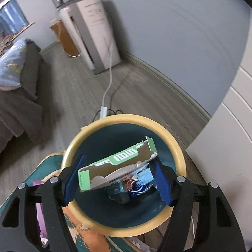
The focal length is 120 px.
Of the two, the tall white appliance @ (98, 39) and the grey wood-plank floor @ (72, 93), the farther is the grey wood-plank floor.
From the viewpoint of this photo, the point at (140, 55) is 64.5 cm away.
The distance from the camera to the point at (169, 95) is 59.3 cm.
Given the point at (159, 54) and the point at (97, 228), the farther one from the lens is the point at (159, 54).
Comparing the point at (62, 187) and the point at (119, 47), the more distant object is the point at (119, 47).
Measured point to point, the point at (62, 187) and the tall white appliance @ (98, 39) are 81.4 cm apart.
